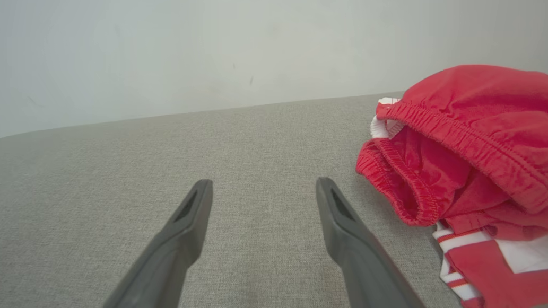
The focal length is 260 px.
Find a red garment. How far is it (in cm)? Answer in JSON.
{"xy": [503, 144], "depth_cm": 13.5}
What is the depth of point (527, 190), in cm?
12.5
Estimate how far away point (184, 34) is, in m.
0.529
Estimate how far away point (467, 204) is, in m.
0.155
